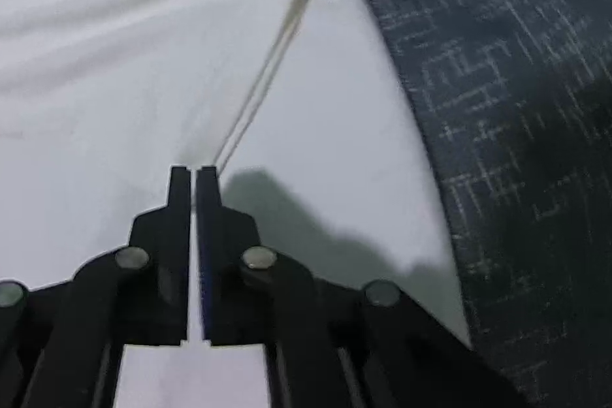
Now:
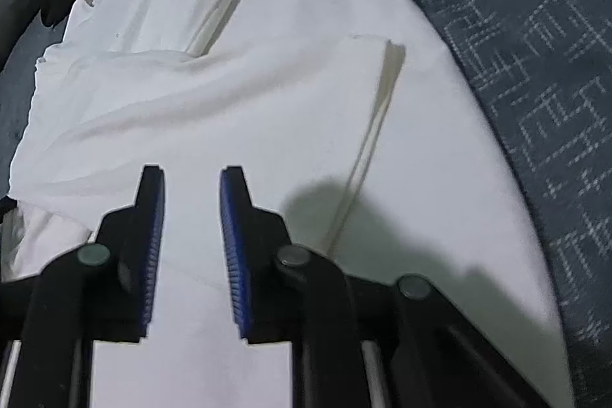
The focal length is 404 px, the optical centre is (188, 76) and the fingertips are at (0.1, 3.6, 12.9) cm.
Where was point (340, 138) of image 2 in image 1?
[246, 47]
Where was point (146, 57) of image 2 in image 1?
out of view
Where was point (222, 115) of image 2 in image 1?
[125, 19]
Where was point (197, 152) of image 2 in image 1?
[98, 54]
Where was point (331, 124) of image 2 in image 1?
[238, 33]
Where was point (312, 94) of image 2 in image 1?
[220, 4]
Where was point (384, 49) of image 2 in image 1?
out of view
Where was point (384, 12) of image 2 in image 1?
out of view
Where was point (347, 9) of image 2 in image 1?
out of view
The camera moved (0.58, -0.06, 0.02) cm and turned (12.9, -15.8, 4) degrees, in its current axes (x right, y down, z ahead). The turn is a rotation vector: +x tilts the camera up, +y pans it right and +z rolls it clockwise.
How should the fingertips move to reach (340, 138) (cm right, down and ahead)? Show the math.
In image 1: (246, 47)
Lens distortion: too large to triangulate
Depth ≈ 12.8 cm
Right of the camera ≈ 5.1 cm
Down from the camera ≈ 2.1 cm
From the fingertips = (right, down, depth) - fingertips = (5.1, 2.1, 12.8) - (0.1, 3.6, 12.9) = (5.0, -1.5, -0.1) cm
Would closing now pinch that exact spot? no
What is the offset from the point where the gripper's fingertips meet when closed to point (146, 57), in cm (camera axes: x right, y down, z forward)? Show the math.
In image 1: out of view, so can't triangulate
Depth ≈ 26.3 cm
Right of the camera = (x - centre x) × depth / focal length = (146 - 188) × 26.3 / 404 = -2.7 cm
Down from the camera = (y - centre y) × depth / focal length = (57 - 76) × 26.3 / 404 = -1.2 cm
From the fingertips = (right, down, depth) - fingertips = (-2.7, -1.2, 26.3) - (0.1, 3.6, 12.9) = (-2.8, -4.8, 13.4) cm
Would closing now pinch that exact spot? no
